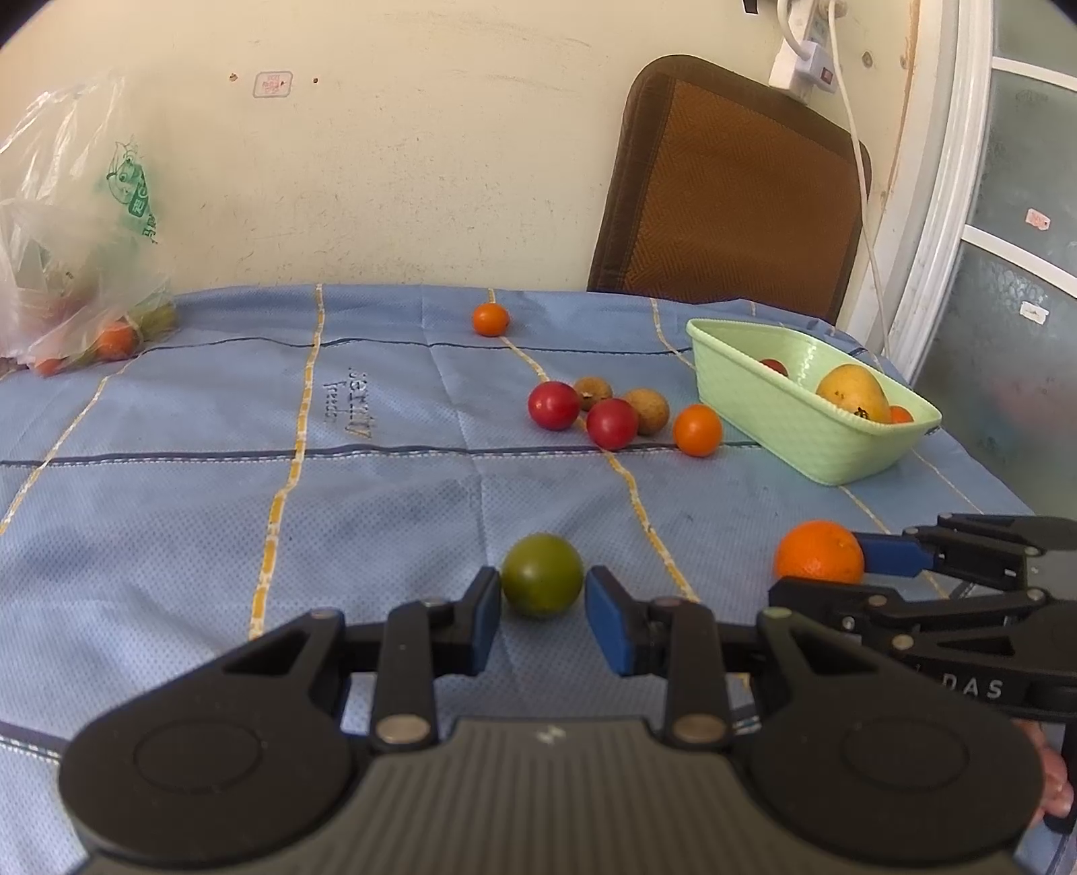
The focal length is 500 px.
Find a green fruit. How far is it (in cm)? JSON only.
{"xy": [542, 574], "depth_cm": 14.9}
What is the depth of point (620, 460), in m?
0.264
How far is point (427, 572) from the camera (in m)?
0.175
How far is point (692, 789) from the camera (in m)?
0.049
